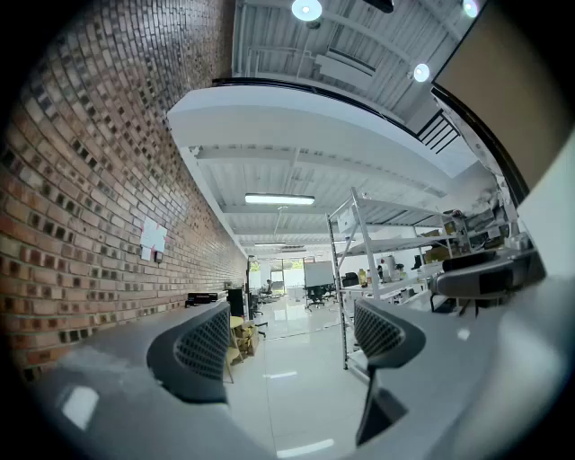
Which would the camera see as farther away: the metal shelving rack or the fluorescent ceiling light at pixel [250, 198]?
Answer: fluorescent ceiling light
